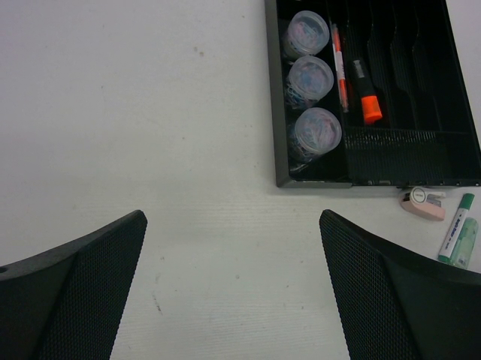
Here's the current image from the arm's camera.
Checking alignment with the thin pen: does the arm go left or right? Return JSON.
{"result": "right"}
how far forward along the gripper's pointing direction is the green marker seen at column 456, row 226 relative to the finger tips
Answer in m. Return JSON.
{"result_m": 0.155}
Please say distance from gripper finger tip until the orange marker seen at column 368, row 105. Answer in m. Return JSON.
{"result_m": 0.347}
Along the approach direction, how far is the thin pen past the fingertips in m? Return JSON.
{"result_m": 0.348}
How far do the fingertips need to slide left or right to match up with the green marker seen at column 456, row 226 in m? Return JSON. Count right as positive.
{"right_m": 0.322}
